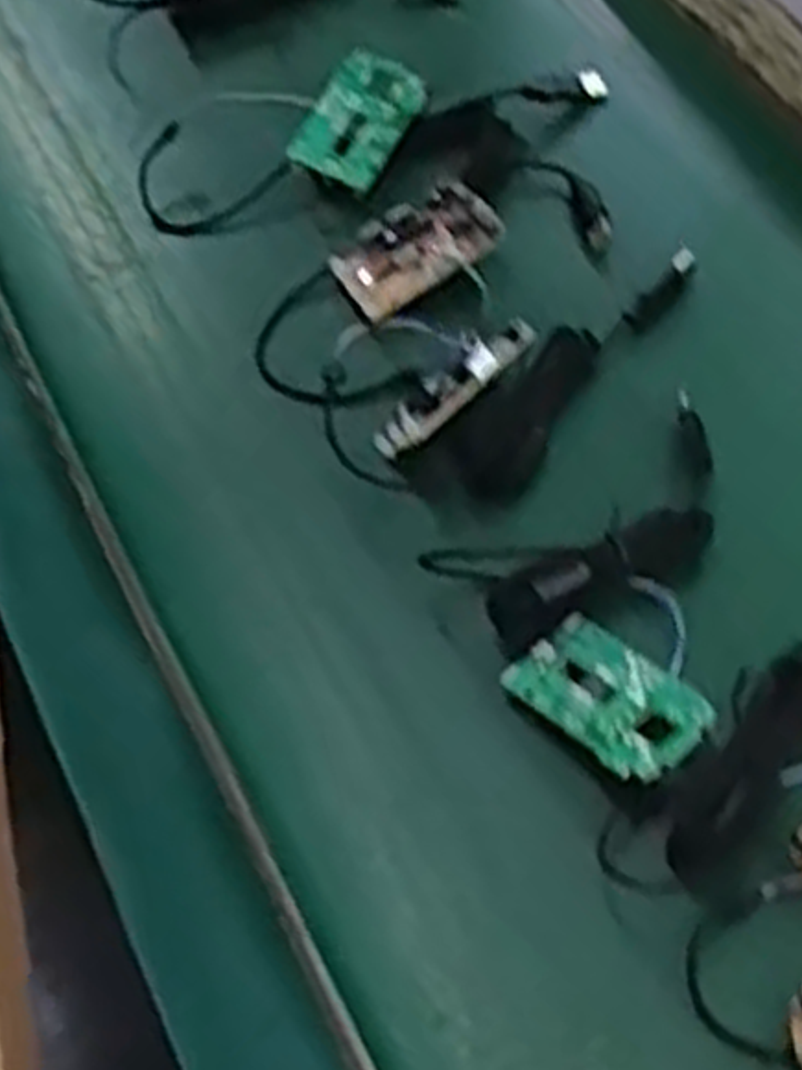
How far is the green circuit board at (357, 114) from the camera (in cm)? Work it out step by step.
Opposite edges: (397, 61), (321, 183)
True span: about 7.4 cm
Span in the image = sqrt((397 - 321)^2 + (183 - 61)^2) = 144 px
Focal length: about 1440 px
Depth = focal length * true span / span in the image = 1440 * 7.4 / 144 = 74.0 cm
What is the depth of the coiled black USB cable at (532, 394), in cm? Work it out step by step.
Opposite edges: (428, 496), (693, 256)
True span: about 16.3 cm
Span in the image = sqrt((693 - 428)^2 + (496 - 256)^2) = 358 px
Depth = focal length * true span / span in the image = 1440 * 16.3 / 358 = 65.6 cm
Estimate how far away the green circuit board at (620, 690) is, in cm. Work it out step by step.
Opposite edges: (537, 642), (688, 758)
True span: about 7.3 cm
Span in the image = sqrt((688 - 537)^2 + (758 - 642)^2) = 190 px
Depth = focal length * true span / span in the image = 1440 * 7.3 / 190 = 55.3 cm
